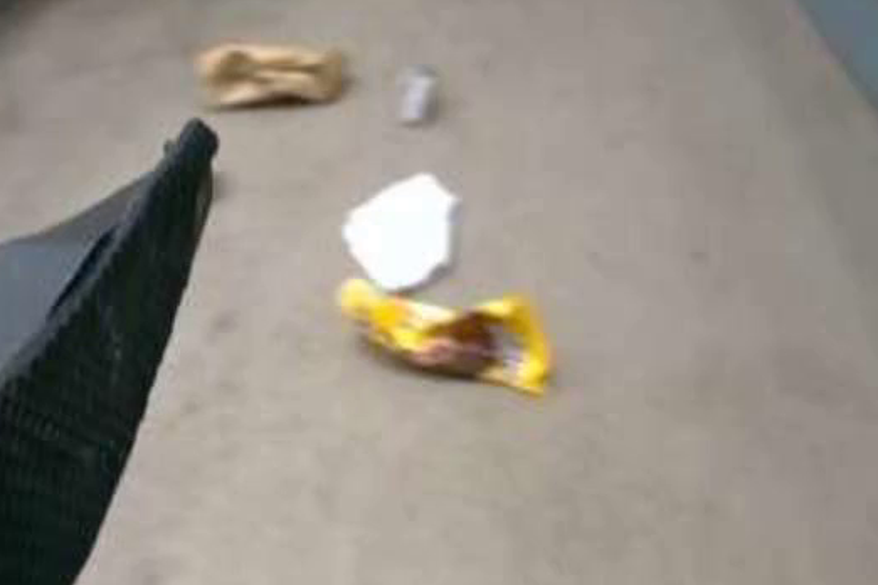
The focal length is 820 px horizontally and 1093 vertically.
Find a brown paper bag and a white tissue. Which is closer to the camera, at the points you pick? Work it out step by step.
Brown paper bag: pixel (271, 76), depth ≈ 108.9 cm
White tissue: pixel (402, 229), depth ≈ 86.0 cm
Comparison: 86.0 < 108.9
Closer to the camera: white tissue
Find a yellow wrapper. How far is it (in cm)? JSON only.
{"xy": [446, 338], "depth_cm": 70.2}
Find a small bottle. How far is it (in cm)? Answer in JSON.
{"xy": [416, 94], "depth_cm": 106.0}
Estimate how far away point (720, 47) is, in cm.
123.2
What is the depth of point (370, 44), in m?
1.253
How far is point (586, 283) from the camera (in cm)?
80.0
